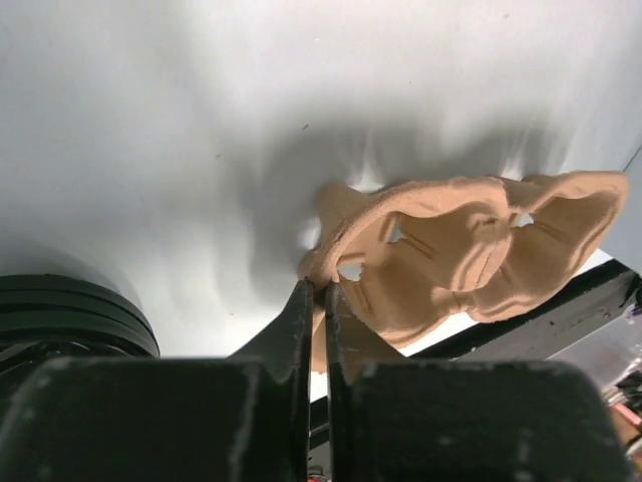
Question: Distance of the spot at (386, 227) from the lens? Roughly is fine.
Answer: Estimated at 20 cm.

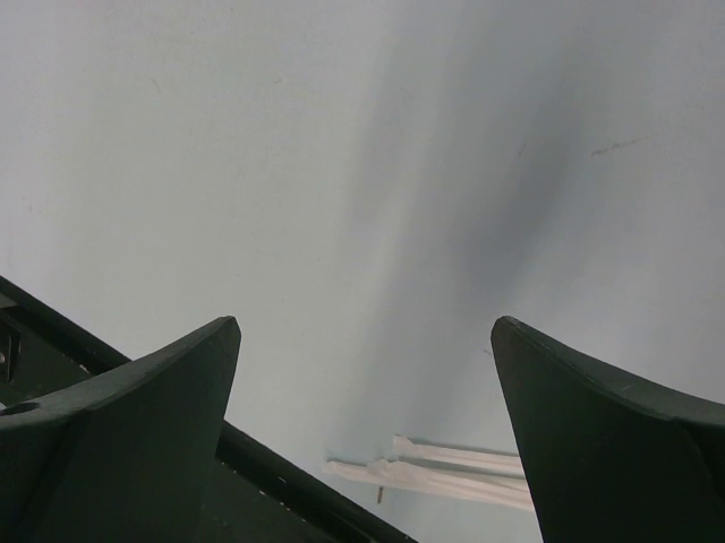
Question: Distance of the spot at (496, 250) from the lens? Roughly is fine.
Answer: Estimated at 28 cm.

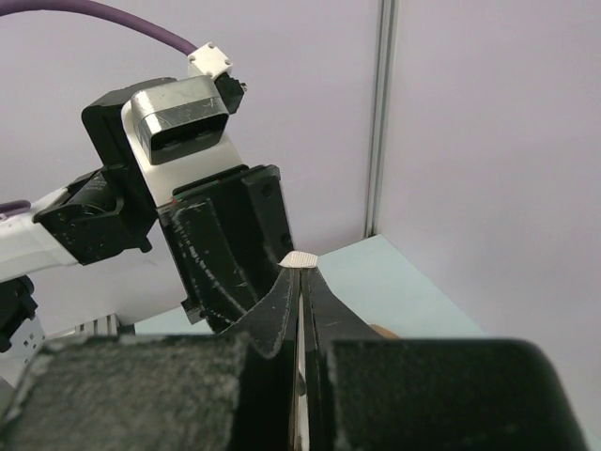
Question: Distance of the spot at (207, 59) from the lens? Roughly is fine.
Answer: Estimated at 19 cm.

